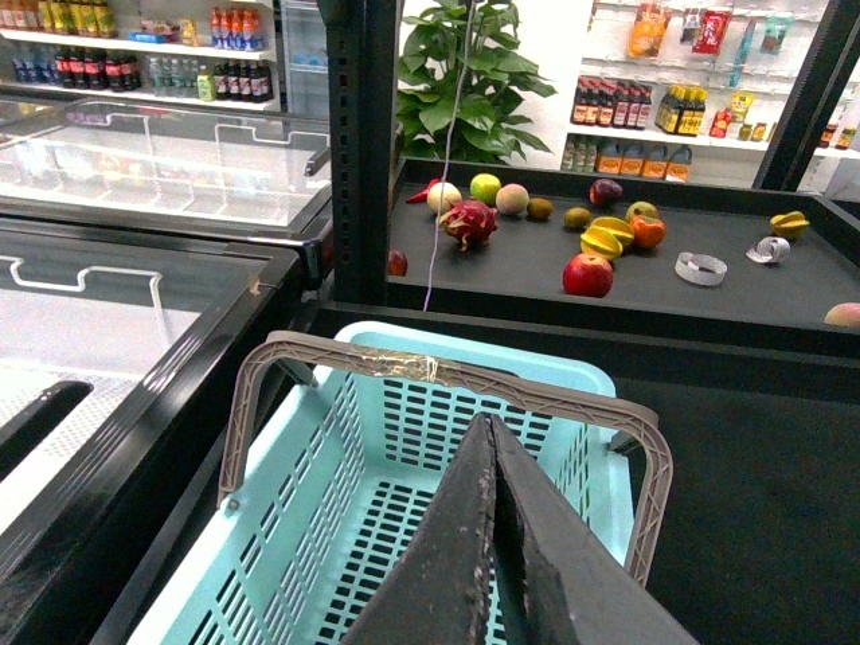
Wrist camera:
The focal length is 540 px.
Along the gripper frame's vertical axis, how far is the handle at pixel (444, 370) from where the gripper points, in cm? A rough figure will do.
12 down
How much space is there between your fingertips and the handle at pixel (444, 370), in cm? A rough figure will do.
23
